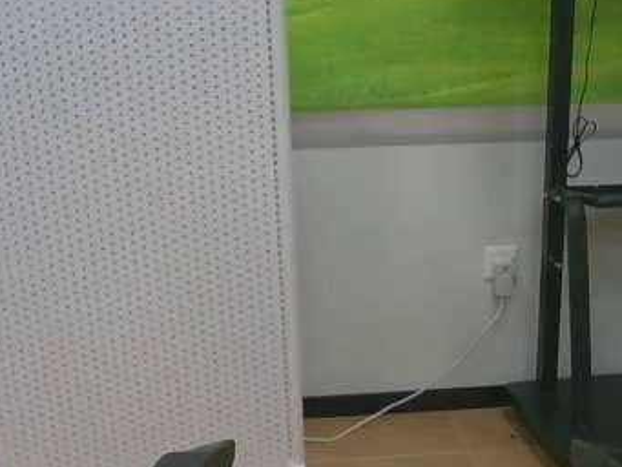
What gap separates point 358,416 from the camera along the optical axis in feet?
5.96

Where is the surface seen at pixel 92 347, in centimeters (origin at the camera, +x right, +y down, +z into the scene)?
(-37.0, 19.6, 123.8)

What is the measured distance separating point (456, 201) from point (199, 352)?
79.3cm

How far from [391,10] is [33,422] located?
1139mm

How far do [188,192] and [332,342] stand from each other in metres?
0.74

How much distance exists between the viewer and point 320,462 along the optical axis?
160.6 cm

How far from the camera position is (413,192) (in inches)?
68.40

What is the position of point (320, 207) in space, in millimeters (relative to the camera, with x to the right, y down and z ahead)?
(24, -60, 1737)

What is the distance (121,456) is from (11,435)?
7.45 inches

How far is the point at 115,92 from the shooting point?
1164 mm

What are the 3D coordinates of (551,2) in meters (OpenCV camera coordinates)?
(0.521, -0.498, 1.553)

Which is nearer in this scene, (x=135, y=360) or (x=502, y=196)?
(x=135, y=360)

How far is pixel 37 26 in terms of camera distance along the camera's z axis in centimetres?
114.4

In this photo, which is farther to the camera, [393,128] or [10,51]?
[393,128]

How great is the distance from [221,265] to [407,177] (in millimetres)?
666

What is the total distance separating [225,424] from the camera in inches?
50.03

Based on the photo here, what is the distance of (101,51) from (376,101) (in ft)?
2.37

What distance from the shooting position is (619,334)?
1816 mm

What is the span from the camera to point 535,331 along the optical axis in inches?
71.16

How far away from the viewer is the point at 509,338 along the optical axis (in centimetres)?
181.1

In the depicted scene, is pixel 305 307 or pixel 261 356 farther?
pixel 305 307
